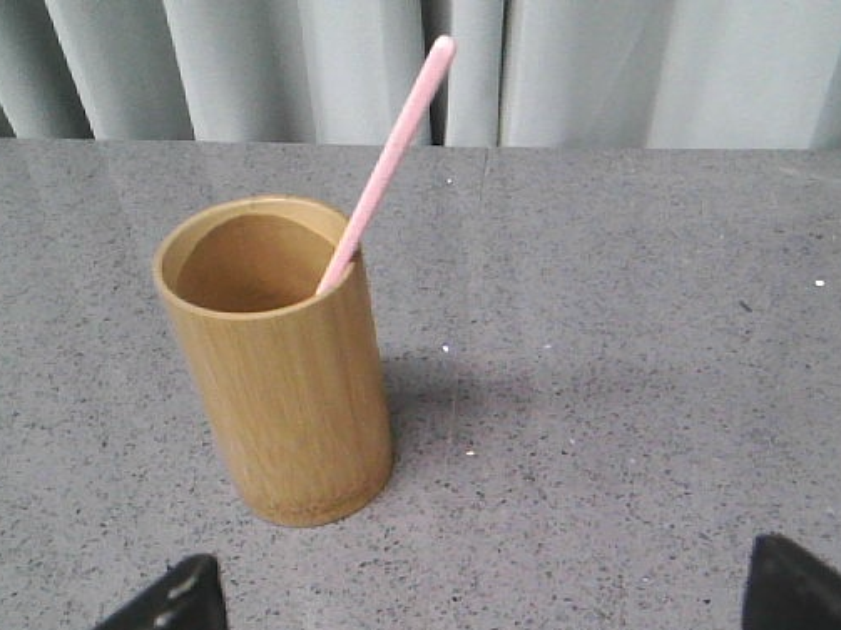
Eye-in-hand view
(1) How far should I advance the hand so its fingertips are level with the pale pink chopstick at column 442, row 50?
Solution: approximately 174mm
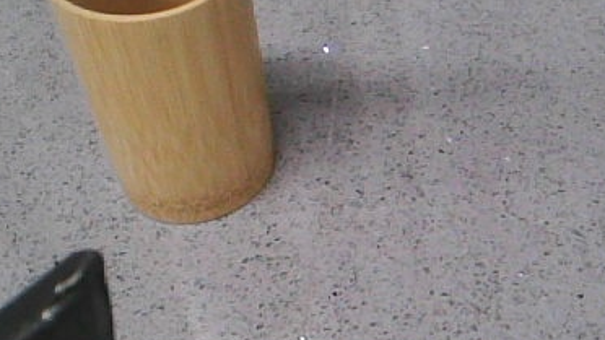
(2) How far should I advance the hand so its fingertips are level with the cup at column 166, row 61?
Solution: approximately 190mm
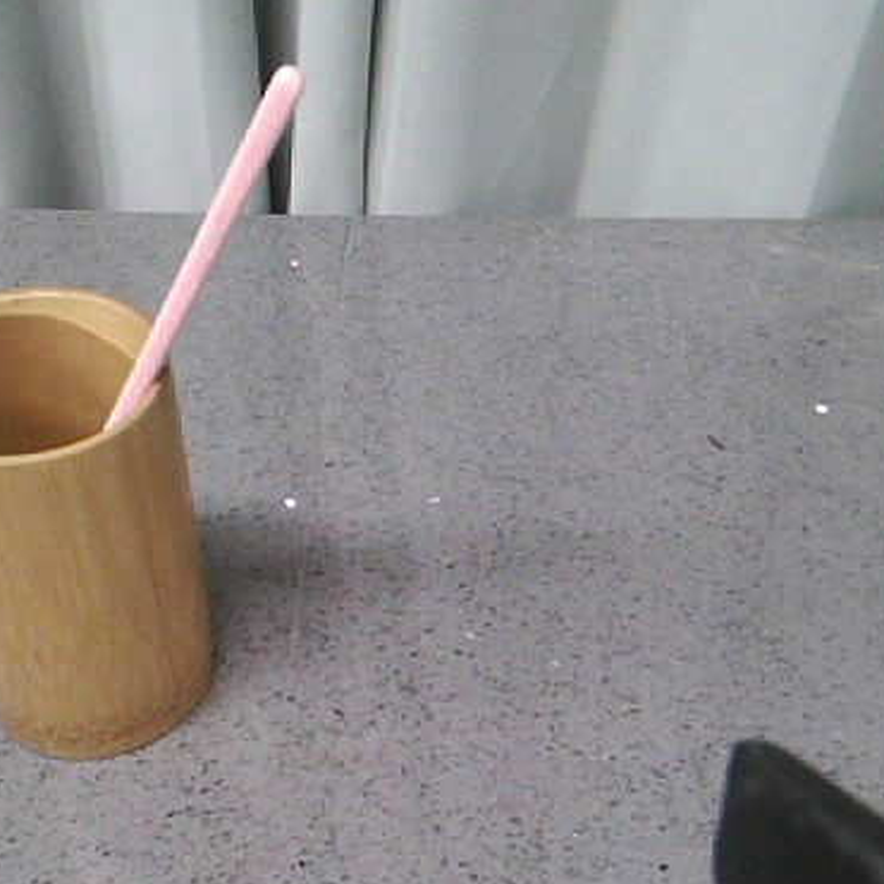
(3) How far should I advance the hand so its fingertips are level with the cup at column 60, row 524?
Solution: approximately 189mm
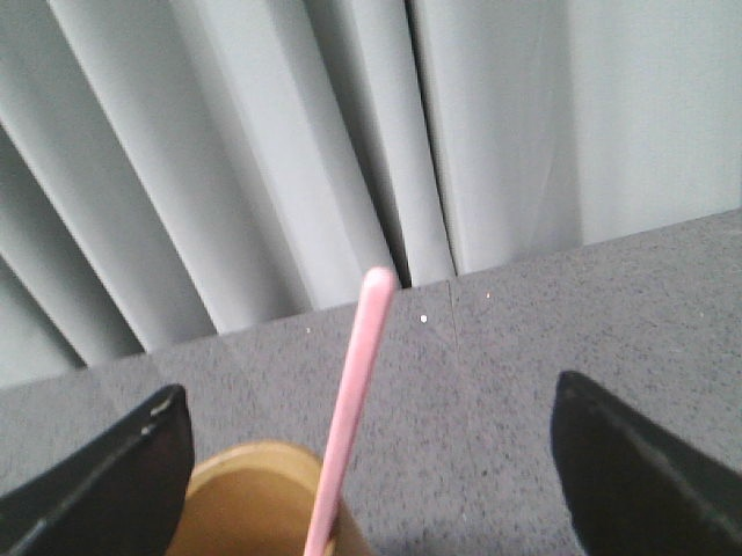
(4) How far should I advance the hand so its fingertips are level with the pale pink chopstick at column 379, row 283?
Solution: approximately 21mm
